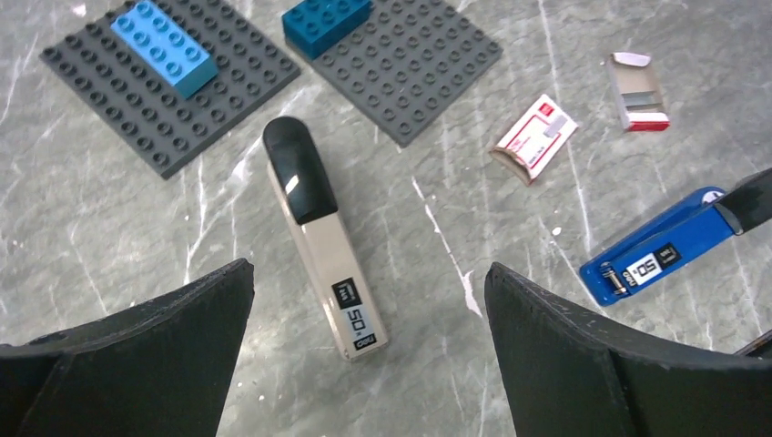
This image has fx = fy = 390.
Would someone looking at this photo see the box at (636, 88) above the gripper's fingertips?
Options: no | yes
yes
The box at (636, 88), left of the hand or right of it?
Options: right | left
right
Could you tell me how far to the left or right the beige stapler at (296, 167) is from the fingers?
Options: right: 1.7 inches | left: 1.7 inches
left: 1.7 inches
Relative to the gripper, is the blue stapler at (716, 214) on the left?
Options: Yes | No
No
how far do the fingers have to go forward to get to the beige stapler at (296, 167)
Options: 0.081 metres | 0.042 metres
0.081 metres
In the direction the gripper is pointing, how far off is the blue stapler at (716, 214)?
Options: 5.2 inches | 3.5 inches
3.5 inches
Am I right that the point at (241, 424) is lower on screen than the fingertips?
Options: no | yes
yes
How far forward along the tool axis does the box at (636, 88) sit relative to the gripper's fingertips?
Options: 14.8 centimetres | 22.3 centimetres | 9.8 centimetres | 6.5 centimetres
22.3 centimetres
